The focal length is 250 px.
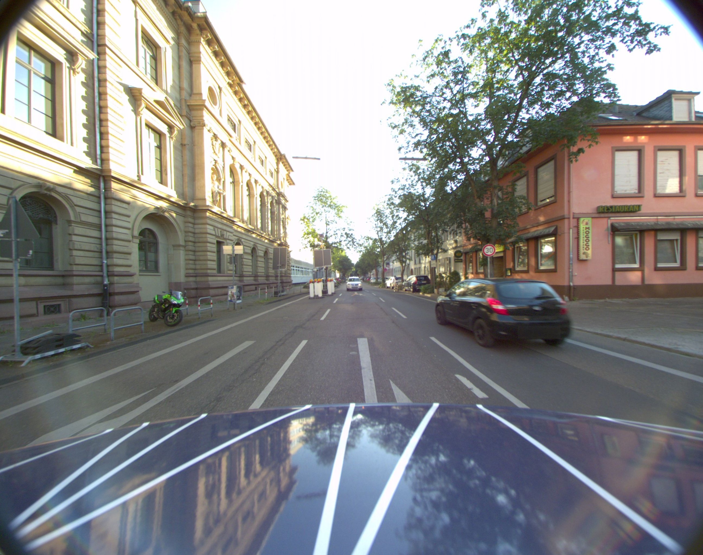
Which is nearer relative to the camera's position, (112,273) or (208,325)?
(208,325)

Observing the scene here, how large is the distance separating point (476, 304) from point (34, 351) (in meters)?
9.12

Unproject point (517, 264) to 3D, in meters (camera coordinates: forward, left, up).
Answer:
(15.85, -10.56, 0.98)

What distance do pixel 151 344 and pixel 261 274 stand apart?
17818 millimetres

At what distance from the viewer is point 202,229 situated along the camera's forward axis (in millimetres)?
14764

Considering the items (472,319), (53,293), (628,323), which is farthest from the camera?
(53,293)

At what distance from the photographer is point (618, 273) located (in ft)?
39.5

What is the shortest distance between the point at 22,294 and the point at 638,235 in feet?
80.5

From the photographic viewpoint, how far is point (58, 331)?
25.4 ft

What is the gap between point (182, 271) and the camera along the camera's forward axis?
553 inches

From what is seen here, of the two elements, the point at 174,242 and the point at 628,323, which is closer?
the point at 628,323

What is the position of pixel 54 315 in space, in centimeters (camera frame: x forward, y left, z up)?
(834, 1009, -118)

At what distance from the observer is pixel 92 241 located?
9541mm

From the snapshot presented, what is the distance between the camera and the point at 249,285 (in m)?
20.9

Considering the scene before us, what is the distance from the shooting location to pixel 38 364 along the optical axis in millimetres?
4660

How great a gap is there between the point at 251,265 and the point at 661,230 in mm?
25519

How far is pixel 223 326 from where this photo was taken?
9014 mm

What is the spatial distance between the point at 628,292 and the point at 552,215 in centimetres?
510

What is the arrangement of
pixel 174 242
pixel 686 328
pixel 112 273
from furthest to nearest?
1. pixel 174 242
2. pixel 112 273
3. pixel 686 328

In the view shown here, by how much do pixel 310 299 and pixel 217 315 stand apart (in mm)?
7996

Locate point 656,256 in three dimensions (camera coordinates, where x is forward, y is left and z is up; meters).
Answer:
(12.21, -15.01, 1.19)

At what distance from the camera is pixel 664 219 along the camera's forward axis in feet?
39.4
